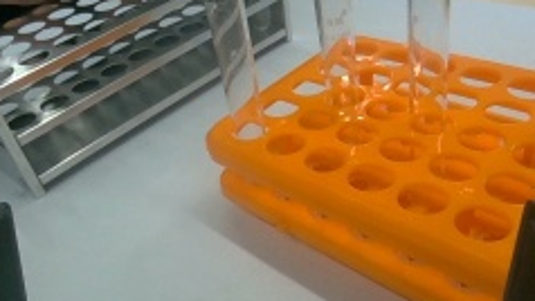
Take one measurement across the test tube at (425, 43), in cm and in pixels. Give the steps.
Actual size: about 1.4 cm
Opposite edges: (410, 43), (448, 43)
Size in the image = 448 - 410 = 38 px
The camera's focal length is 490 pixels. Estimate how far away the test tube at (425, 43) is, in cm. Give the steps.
Depth = focal length * actual size / size in the image = 490 * 1.4 / 38 = 18.1 cm
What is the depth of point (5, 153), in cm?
29.4
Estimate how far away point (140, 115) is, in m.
0.335
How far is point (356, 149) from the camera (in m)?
0.207
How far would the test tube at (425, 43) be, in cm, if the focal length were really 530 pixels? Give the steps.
Depth = focal length * actual size / size in the image = 530 * 1.4 / 38 = 19.5 cm
